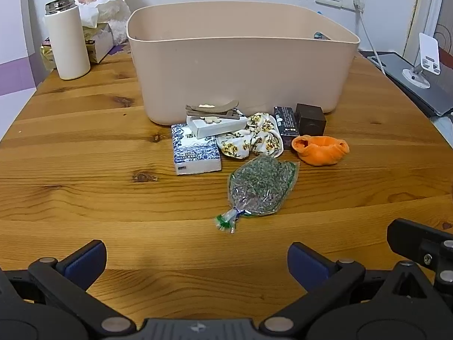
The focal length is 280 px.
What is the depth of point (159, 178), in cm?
28.6
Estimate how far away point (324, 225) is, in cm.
24.0
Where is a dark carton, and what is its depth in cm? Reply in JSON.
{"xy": [286, 122], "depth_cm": 30.9}
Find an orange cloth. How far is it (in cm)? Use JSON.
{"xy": [320, 150], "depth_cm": 28.3}
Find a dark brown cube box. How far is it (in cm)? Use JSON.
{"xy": [310, 119], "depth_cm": 29.9}
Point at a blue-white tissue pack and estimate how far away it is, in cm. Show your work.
Pixel: (195, 154)
Edges: (173, 150), (217, 146)
Size in the image = √((217 - 173)² + (150 - 146)²) = 44 px
Physical size ≈ 4.5 cm
Distance from the camera = focal length · physical size / size in the image = 280 · 4.5 / 44 = 28.6 cm
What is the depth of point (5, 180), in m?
0.288
